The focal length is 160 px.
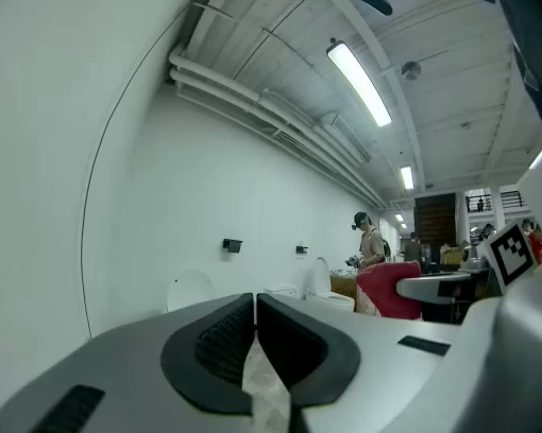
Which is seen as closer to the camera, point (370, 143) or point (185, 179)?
point (185, 179)

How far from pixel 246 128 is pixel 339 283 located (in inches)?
107.01

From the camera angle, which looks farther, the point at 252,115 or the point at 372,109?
the point at 252,115

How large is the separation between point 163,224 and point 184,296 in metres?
0.649

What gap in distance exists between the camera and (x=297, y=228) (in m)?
2.310

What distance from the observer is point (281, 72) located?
143.8 cm

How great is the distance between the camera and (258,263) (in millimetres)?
1834

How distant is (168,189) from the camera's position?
4.185ft

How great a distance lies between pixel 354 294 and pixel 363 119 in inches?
102.16

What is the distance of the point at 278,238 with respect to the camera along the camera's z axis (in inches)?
81.56

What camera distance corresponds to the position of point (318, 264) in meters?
2.314

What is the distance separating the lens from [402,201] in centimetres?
405.8

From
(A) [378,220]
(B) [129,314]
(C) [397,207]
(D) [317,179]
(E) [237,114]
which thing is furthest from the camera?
(A) [378,220]

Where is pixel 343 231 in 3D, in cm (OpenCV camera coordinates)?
(152.8, 32.1, 325.2)

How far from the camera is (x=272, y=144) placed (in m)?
2.171

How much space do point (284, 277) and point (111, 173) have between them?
2.105m

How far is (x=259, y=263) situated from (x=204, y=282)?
2.651 ft

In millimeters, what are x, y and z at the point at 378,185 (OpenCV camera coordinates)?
(2864, -821, 3862)

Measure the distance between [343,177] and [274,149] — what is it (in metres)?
1.901

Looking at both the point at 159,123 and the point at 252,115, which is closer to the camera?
the point at 159,123

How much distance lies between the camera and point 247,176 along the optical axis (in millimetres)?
1846

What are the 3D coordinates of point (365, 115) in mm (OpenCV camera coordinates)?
(1269, -1333, 1794)

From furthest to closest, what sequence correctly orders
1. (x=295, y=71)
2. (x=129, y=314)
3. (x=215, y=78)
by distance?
(x=295, y=71), (x=215, y=78), (x=129, y=314)
